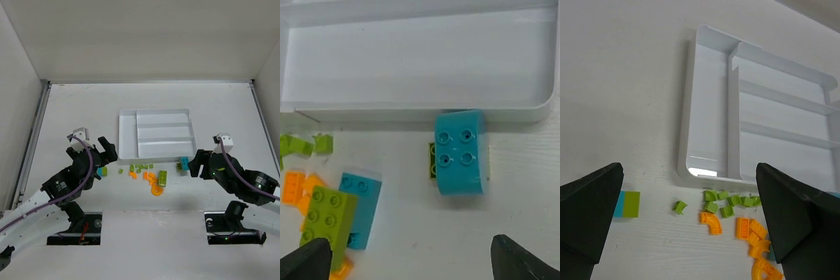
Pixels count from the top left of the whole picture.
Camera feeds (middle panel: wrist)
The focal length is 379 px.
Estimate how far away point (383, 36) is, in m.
0.352
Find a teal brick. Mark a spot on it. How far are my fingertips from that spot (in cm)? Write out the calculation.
Where the fingertips would meet: at (409, 244), depth ≈ 14.9 cm
Teal brick: at (460, 152), depth ≈ 26.5 cm
Forward = object depth - fingertip depth = 26.5 - 14.9 = 11.6 cm
Right of the fingertips ≈ 3.1 cm
Down from the fingertips ≈ -5.0 cm
Straight-line distance = √(forward² + right² + down²) = √(11.6² + 3.1² + (-5.0)²) = 13.0 cm
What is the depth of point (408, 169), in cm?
33.8
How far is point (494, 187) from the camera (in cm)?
31.4
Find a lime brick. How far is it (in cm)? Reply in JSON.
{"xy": [330, 215], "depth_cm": 28.9}
